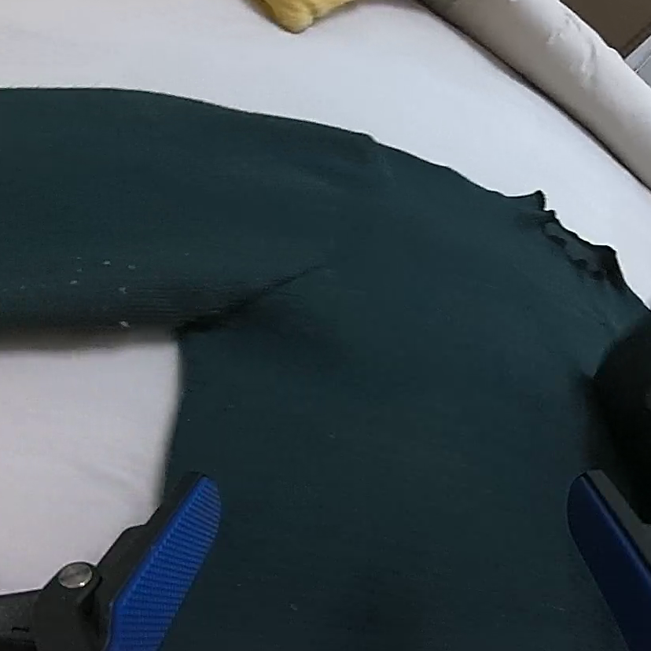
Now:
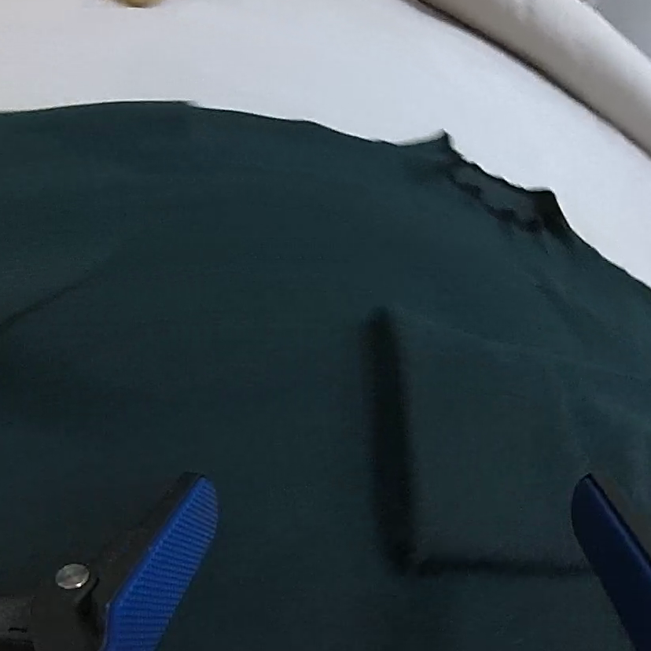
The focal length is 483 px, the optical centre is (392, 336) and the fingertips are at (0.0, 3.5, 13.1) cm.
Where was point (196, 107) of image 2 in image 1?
[371, 140]
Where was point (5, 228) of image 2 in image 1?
[247, 206]
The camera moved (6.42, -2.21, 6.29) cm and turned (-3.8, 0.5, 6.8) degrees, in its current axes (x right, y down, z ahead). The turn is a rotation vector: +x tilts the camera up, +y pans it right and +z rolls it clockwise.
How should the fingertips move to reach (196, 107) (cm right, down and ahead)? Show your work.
In image 1: (371, 140)
Lens distortion: too large to triangulate
Estimated depth ≈ 19.9 cm
Right of the camera ≈ -9.4 cm
Down from the camera ≈ -11.0 cm
Offset = (right, down, depth) - fingertips = (-9.4, -11.0, 19.9) - (0.0, 3.5, 13.1) = (-9.4, -14.5, 6.8) cm
Would closing now pinch that exact spot? no
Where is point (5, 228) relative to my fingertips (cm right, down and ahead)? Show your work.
In image 1: (247, 206)
Lens distortion: too large to triangulate
Estimated depth ≈ 12.6 cm
Right of the camera ≈ -13.6 cm
Down from the camera ≈ -3.8 cm
Offset = (right, down, depth) - fingertips = (-13.6, -3.8, 12.6) - (0.0, 3.5, 13.1) = (-13.6, -7.3, -0.5) cm
Would closing now pinch that exact spot? no
